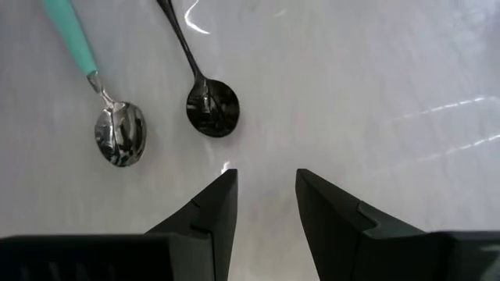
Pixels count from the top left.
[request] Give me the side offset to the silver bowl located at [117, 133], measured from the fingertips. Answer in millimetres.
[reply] 100 mm to the left
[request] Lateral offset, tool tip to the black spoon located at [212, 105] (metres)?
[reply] 0.036 m to the left
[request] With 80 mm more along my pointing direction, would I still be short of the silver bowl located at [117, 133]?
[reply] no
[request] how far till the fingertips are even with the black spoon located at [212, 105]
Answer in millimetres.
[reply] approximately 75 mm
